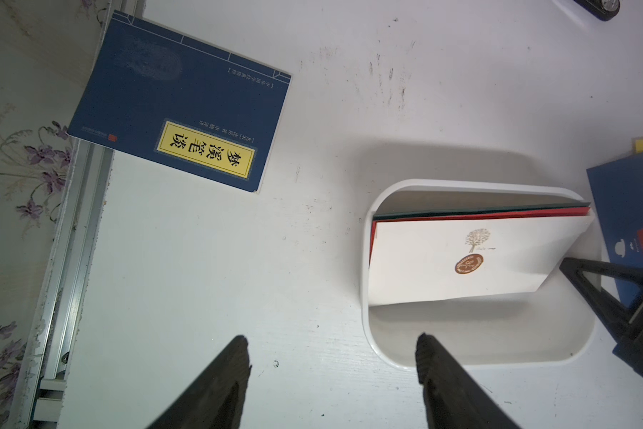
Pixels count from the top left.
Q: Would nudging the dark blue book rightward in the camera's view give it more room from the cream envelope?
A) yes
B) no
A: B)
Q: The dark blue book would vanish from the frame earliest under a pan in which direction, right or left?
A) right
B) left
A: A)
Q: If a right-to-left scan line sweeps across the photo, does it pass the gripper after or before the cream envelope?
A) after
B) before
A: A)
